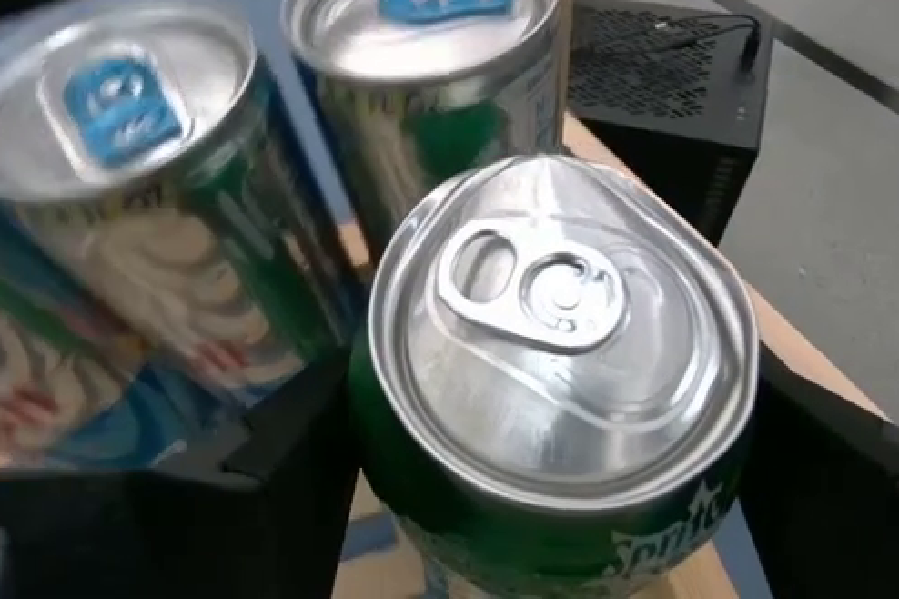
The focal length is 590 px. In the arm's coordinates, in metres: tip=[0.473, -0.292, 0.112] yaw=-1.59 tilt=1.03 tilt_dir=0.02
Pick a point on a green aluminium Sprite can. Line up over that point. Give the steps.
Green aluminium Sprite can: pixel (561, 401)
Where the gripper would land: (545, 374)
Error right in the image ~ 0.001 m
Error up in the image ~ -0.019 m
Image right, in the arm's axes = (cos(yaw), sin(yaw)) = (cos(-1.59), sin(-1.59)) = (-0.019, -1.000)
Image up, in the arm's axes = (-sin(yaw), cos(yaw)) = (1.000, -0.019)
Move = error right * image right + error up * image up = 0.001 * (-0.019, -1.000) + (-0.019) * (1.000, -0.019) = (-0.019, -0.001) m
Goal = tip + move = (0.473, -0.292) + (-0.019, -0.001) = (0.454, -0.293) m
Distance to move = sqrt((-0.019)**2 + (-0.001)**2) = 0.019 m
Lined up already (within 0.02 m)? 0.019 < 0.02, so yes
